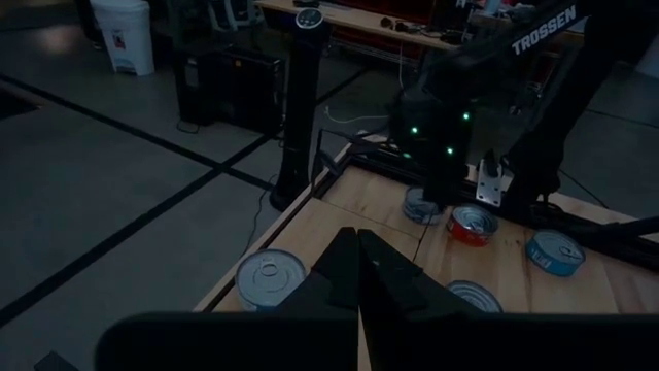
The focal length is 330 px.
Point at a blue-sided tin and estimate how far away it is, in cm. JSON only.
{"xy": [557, 254], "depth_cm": 57.0}
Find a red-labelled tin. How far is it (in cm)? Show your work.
Location: (472, 226)
Edge pixels: (451, 214), (491, 235)
Size in the image = √((491 - 451)² + (235 - 214)²) = 45 px
Real size ≈ 7.8 cm
Distance = focal length · real size / size in the image = 330 · 7.8 / 45 = 57.2 cm
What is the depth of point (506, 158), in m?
0.665
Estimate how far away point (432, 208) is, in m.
0.632
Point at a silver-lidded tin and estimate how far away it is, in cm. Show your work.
Location: (271, 273)
Edge pixels: (240, 301), (291, 254)
Size in the image = √((291 - 240)² + (301 - 254)²) = 69 px
Real size ≈ 9.7 cm
Distance = focal length · real size / size in the image = 330 · 9.7 / 69 = 46.4 cm
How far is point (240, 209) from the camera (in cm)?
187.2
